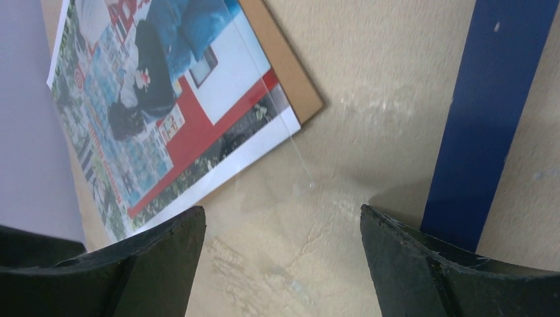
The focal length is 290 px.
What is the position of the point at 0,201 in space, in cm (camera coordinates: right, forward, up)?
(-44.0, 43.9, -6.1)

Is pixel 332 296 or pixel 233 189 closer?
pixel 332 296

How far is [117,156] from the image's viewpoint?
34.0 centimetres

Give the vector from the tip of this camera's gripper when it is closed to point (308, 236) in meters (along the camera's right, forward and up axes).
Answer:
(0.017, 0.036, -0.021)

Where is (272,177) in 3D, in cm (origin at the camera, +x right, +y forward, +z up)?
(-0.9, 19.2, -1.0)

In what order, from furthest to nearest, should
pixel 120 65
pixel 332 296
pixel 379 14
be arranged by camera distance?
pixel 120 65
pixel 332 296
pixel 379 14

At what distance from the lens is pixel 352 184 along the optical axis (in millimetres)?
156

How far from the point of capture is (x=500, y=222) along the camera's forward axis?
0.117 metres

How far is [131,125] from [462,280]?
315 mm

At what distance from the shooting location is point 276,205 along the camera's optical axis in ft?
0.641

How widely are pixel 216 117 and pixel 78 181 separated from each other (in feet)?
1.360

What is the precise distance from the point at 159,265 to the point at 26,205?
0.533 m

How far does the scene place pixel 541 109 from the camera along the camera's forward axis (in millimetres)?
102

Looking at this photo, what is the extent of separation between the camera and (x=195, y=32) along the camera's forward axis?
0.669 ft

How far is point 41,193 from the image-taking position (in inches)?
18.71

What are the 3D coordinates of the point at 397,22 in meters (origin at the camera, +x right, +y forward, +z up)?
(0.049, 0.125, 0.062)

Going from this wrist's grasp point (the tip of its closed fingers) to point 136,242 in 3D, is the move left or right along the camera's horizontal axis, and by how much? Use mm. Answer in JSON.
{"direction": "left", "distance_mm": 46}

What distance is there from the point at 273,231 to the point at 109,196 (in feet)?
0.951

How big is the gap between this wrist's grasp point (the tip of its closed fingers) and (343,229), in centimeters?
4.2

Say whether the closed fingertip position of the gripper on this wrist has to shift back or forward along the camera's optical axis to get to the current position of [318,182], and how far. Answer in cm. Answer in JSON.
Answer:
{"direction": "forward", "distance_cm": 2.1}

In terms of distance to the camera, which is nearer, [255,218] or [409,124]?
[409,124]

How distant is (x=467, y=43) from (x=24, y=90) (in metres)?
0.569

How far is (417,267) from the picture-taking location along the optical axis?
8.5 centimetres

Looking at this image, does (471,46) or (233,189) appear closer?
(471,46)

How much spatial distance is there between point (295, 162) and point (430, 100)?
0.083m

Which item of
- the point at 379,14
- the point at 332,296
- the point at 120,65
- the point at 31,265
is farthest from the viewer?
the point at 120,65

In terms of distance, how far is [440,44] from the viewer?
0.381ft
